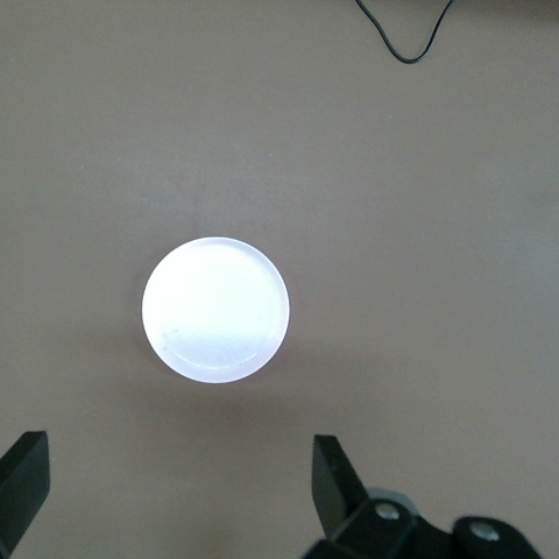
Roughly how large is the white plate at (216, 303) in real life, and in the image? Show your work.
Physical size ≈ 18.3 cm
Opposite edges: (142, 310), (288, 310)
Apparent size = 288 - 142 = 146 px
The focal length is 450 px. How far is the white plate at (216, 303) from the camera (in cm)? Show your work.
Depth = focal length * physical size / apparent size = 450 * 18.3 / 146 = 56.4 cm
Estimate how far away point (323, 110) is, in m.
0.567
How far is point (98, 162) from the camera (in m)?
0.573
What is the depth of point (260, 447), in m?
0.594
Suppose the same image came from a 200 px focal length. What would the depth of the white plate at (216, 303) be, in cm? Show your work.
Depth = focal length * physical size / apparent size = 200 * 18.3 / 146 = 25.1 cm
